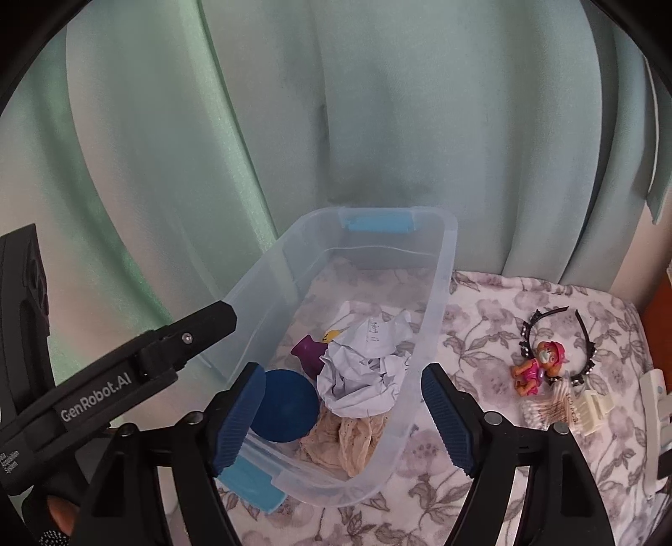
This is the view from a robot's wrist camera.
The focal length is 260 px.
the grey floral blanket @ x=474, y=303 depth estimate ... 36.3 centimeters
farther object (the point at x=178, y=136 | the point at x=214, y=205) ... the point at x=214, y=205
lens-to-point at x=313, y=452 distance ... 24.9 centimeters
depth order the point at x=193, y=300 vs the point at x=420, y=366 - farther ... the point at x=193, y=300
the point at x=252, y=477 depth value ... 14.6 centimeters
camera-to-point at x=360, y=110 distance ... 24.5 centimeters
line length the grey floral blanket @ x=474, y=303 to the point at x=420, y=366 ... 26.9 centimeters
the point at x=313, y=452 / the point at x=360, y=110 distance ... 39.4 centimeters
